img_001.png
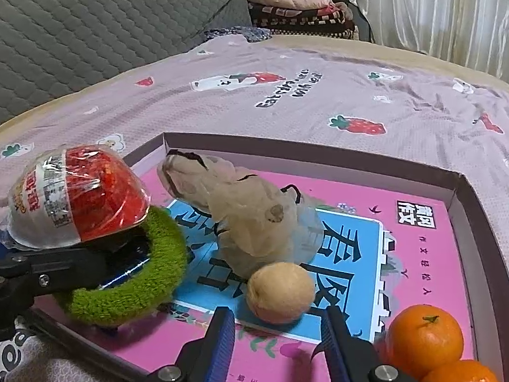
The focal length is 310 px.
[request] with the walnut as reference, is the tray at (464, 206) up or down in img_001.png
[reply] up
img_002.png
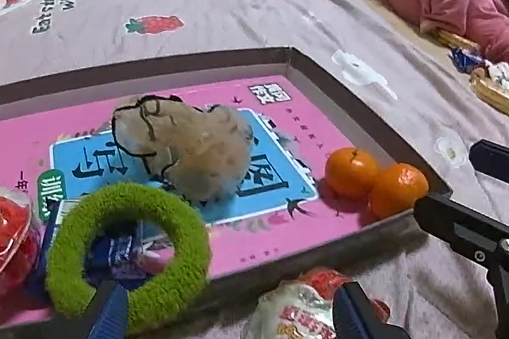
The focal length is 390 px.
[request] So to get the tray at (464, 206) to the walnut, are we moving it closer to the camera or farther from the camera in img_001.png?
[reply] closer
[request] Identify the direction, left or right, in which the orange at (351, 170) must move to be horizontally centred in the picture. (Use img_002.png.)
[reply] left
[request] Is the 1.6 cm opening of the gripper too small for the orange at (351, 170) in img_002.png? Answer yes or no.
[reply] yes
